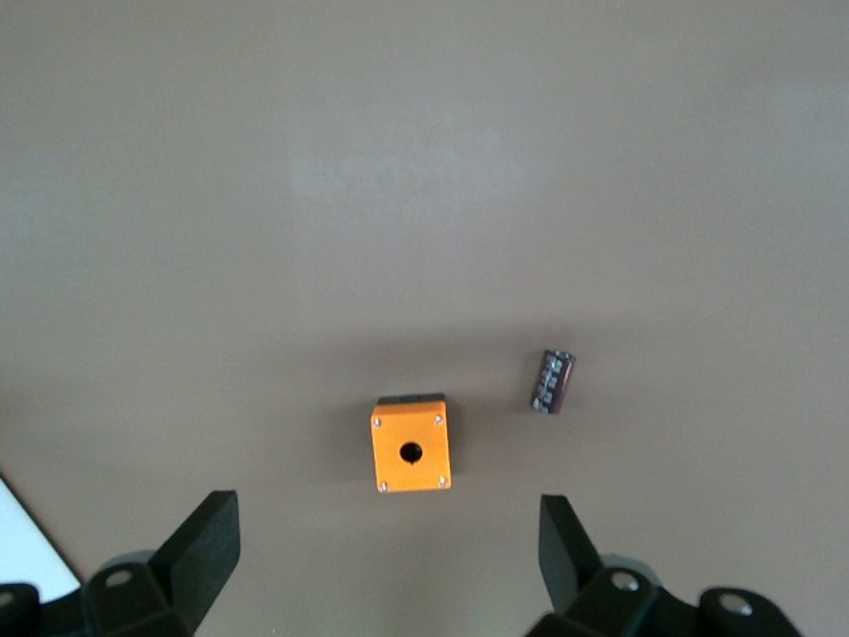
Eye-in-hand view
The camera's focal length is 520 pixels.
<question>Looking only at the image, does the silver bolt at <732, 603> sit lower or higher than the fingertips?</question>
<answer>lower</answer>
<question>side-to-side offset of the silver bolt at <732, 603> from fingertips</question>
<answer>right: 68 mm</answer>
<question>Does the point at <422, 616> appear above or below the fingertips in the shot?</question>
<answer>below</answer>
